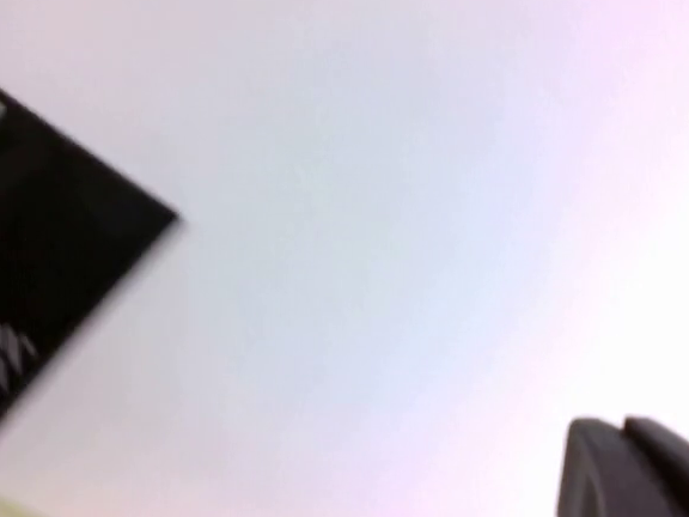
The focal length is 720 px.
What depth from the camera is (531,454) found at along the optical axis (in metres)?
0.46

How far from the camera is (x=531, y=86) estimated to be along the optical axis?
0.35m

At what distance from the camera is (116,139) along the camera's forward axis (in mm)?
383

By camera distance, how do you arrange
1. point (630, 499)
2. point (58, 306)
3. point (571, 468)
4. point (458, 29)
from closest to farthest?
point (630, 499)
point (571, 468)
point (458, 29)
point (58, 306)

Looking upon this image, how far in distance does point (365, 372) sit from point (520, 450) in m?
0.12

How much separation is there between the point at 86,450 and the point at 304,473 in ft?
0.48

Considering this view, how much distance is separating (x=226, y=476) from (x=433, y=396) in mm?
153

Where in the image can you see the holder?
[34, 247]

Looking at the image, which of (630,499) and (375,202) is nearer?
(630,499)

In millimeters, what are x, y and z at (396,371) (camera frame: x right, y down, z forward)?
(31, 67, 426)

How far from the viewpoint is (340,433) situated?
0.46 m

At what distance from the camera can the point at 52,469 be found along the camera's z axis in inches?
19.20

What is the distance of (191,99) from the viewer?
0.37 m

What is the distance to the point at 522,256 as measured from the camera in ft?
1.28

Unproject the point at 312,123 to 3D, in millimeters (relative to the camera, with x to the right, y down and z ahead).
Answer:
(-16, -69, 370)

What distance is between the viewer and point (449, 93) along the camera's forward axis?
0.36 meters

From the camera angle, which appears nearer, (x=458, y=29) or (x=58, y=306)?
(x=458, y=29)

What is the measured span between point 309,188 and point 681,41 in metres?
0.19
